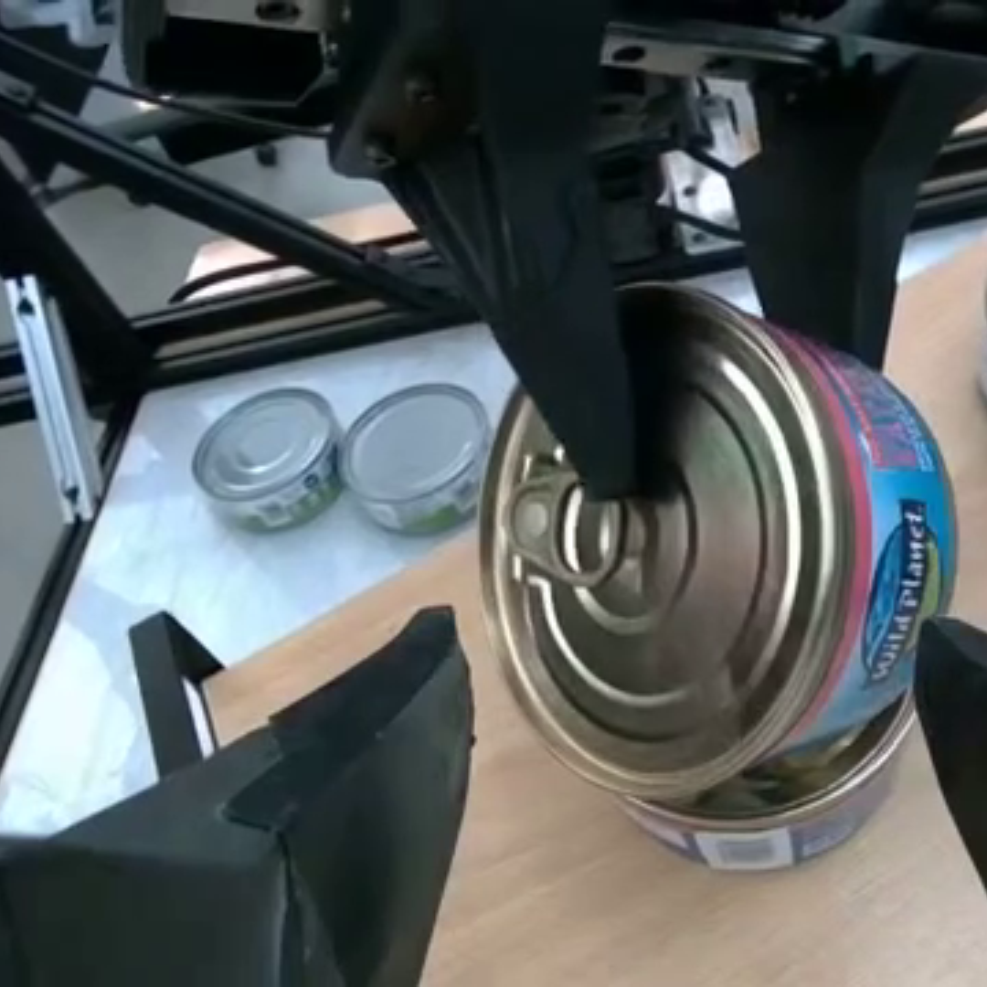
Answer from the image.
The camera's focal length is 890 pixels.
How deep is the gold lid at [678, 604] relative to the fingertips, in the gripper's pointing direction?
about 35 millimeters
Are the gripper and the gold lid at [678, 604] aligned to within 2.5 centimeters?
yes
